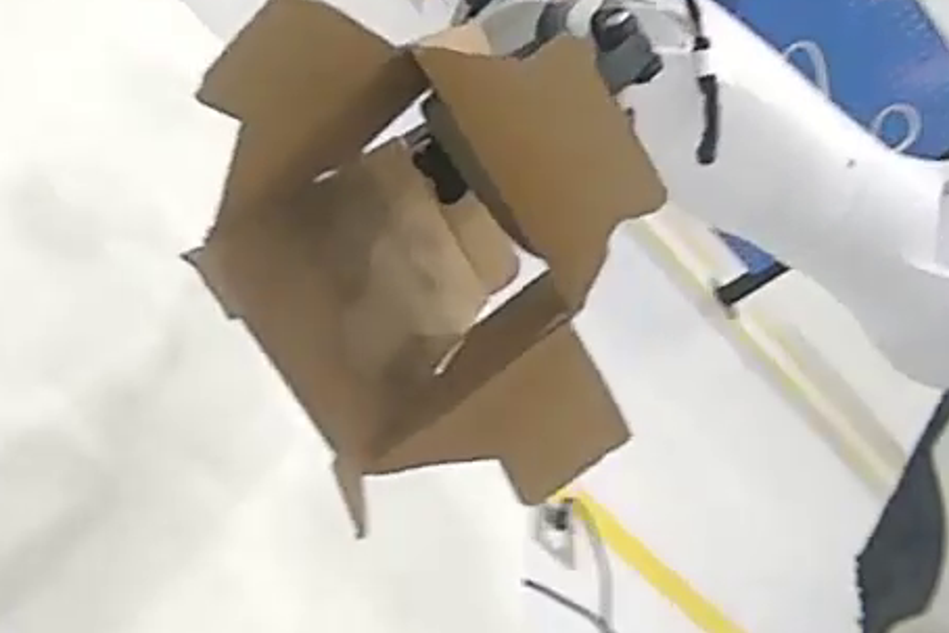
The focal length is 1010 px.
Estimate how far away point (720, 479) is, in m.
2.680
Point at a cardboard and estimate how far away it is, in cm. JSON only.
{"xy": [364, 287], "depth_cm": 31.1}
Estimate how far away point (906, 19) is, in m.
2.965
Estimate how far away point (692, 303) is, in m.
3.368
